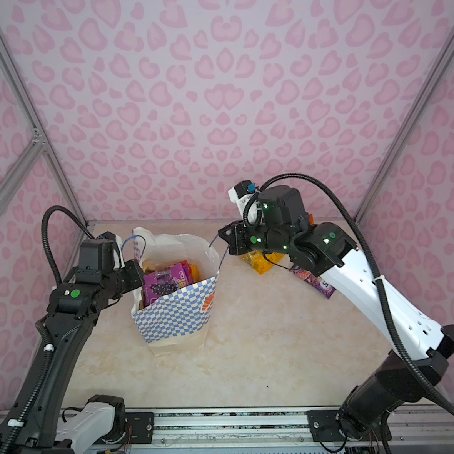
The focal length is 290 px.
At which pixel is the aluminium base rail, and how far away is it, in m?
(179, 429), 0.761 m
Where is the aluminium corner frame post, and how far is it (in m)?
(6, 56), 0.757 m
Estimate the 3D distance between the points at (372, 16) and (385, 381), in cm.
86.9
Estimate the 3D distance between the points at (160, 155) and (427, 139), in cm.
85.9
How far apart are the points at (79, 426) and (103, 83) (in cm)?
87.5
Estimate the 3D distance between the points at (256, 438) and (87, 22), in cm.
115.2
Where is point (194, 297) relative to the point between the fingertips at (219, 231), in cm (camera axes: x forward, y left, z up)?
3.3, 6.2, -16.2
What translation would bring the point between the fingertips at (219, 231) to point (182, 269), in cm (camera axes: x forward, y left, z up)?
11.5, 9.9, -10.0
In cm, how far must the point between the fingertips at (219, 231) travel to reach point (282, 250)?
19.2
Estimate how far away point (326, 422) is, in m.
0.751
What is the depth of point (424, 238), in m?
0.920
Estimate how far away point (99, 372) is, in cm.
84.2
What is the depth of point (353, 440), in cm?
71.8
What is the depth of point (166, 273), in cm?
82.2
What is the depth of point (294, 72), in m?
0.842
